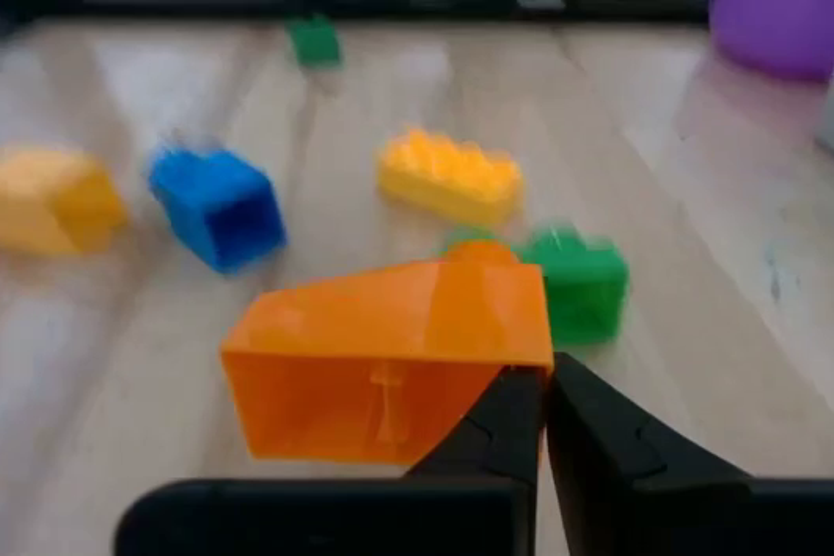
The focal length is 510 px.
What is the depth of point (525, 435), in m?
0.07
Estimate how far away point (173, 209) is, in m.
0.20
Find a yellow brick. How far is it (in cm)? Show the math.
Pixel: (462, 181)
Edge pixels: (381, 155), (518, 200)
Span in pixels = √((518 - 381)² + (200 - 155)²) = 144 px
True span ≈ 6.7 cm
Depth = focal length × true span / span in pixels = 510 × 6.7 / 144 = 23.7 cm
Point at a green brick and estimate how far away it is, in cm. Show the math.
Pixel: (313, 32)
Edge pixels: (293, 50), (335, 36)
Span in pixels = √((335 - 293)² + (50 - 36)²) = 44 px
True span ≈ 3.1 cm
Depth = focal length × true span / span in pixels = 510 × 3.1 / 44 = 35.9 cm
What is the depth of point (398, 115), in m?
0.32
